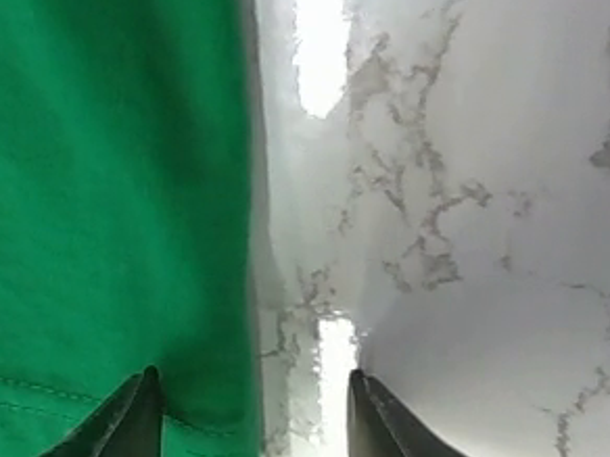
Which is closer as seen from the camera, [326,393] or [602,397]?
[602,397]

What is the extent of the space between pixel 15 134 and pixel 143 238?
29 mm

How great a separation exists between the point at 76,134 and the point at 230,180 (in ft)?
0.088

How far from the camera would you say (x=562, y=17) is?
10.7 centimetres

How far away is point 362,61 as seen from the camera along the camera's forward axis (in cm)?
11.9

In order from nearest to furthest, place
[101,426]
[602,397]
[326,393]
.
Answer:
[101,426], [602,397], [326,393]

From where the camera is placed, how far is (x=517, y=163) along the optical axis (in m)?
0.119

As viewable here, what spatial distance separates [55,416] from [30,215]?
4.4 cm

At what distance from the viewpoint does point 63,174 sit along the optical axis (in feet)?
0.453

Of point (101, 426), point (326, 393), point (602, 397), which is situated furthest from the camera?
point (326, 393)

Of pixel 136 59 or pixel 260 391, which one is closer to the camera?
pixel 136 59

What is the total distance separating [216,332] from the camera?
141 mm

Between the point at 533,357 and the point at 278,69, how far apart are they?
62mm

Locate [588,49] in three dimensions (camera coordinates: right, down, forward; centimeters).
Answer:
(3.6, -2.3, 10.8)

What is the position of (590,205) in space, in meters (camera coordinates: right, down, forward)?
(0.040, -0.003, 0.118)

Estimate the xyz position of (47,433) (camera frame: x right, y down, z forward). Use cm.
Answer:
(-5.3, 4.2, 16.4)

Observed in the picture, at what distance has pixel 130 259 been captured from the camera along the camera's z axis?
0.140 meters

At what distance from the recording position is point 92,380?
155 millimetres

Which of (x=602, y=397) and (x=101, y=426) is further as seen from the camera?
(x=602, y=397)

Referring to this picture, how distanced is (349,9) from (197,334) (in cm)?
6.1

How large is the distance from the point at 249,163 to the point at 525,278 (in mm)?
47

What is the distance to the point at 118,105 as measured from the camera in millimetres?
127

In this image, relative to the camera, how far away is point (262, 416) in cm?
16.1
